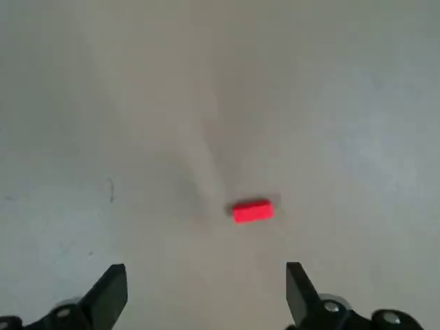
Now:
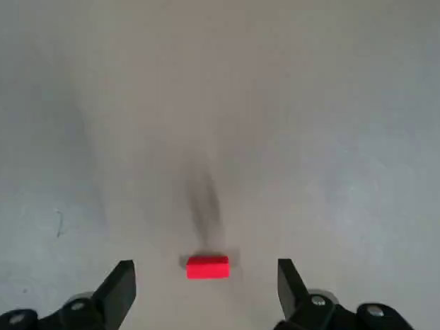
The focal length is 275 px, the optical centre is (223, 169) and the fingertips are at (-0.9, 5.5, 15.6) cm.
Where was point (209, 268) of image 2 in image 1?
[254, 210]
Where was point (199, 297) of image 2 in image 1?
[247, 240]
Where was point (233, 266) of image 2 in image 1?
[277, 207]
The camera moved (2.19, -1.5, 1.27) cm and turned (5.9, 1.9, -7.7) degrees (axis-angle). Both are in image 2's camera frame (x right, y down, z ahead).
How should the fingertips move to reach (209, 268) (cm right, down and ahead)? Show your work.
Match in image 1: (254, 210)
Lens distortion: small
Without the rotation = (254, 210) rotated by (-5.9, -1.9, 7.7) degrees = (238, 243)
Parallax in x = 238 - 209 = 29 px
Pixels from centre = 238 - 223 = 15 px
Depth = (focal length * move right - pixels from centre * move ahead) / parallax = (275 * 2.19 - 15 * 1.27) / 29 = (602.25 - 19.05) / 29 = 583.2 / 29 = 20.1 cm
Right of the camera = (x - centre x) * depth / focal length = (209 - 223) * 20.1 / 275 = -1.0 cm
Down from the camera = (y - centre y) * depth / focal length = (268 - 169) * 20.1 / 275 = 7.2 cm
Offset = (right, down, depth) - fingertips = (-1.0, 7.2, 20.1) - (-0.9, 5.5, 15.6) = (-0.1, 1.7, 4.5) cm
Between the fingers? no
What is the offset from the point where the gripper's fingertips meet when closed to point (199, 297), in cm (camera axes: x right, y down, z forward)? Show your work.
Match in image 1: (247, 240)
Lens distortion: small
Without the rotation = (247, 240) rotated by (-5.9, -1.9, 7.7) degrees = (227, 273)
Parallax in x = 227 - 199 = 28 px
Pixels from centre = 227 - 223 = 4 px
Depth = (focal length * move right - pixels from centre * move ahead) / parallax = (275 * 2.19 - 4 * 1.27) / 28 = (602.25 - 5.08) / 28 = 597.17 / 28 = 21.3 cm
Right of the camera = (x - centre x) * depth / focal length = (199 - 223) * 21.3 / 275 = -1.9 cm
Down from the camera = (y - centre y) * depth / focal length = (297 - 169) * 21.3 / 275 = 9.9 cm
Offset = (right, down, depth) - fingertips = (-1.9, 9.9, 21.3) - (-0.9, 5.5, 15.6) = (-1.0, 4.4, 5.7) cm
Between the fingers? no
